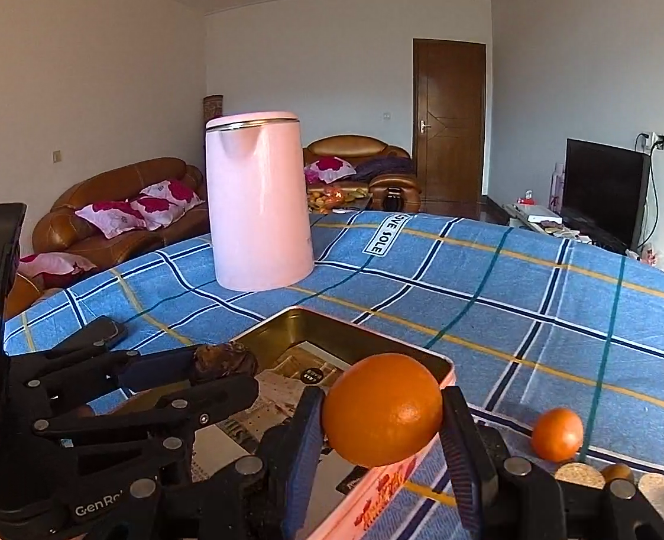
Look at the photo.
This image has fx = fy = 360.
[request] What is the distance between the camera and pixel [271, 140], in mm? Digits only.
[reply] 396
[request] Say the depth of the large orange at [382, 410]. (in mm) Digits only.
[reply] 95
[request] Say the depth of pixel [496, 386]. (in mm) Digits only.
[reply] 250
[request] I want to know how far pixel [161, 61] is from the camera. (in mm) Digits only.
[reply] 3252
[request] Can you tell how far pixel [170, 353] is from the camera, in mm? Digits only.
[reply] 182
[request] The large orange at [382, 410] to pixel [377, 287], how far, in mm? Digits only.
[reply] 336
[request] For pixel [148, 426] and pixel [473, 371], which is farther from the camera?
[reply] pixel [473, 371]
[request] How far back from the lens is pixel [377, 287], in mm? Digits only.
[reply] 428
